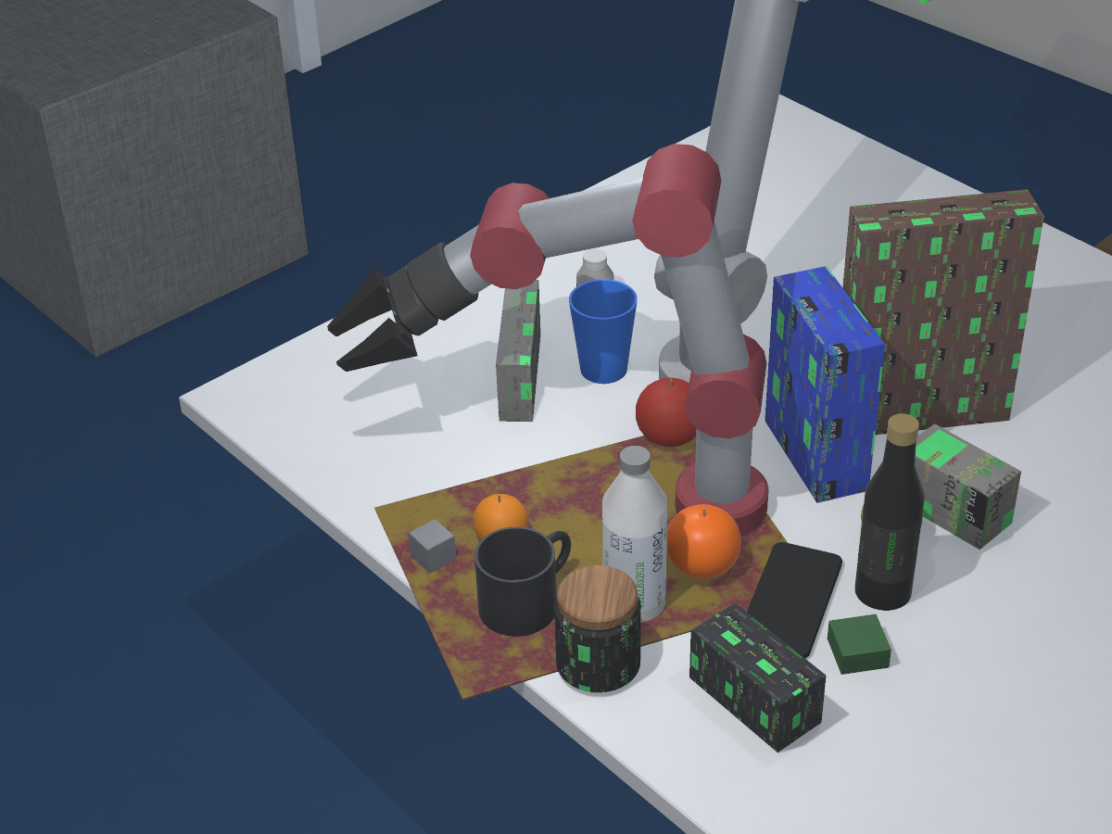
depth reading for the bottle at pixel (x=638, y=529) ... 1.87 meters
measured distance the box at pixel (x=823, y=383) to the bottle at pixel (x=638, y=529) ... 0.28 meters
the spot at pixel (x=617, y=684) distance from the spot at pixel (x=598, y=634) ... 0.08 meters
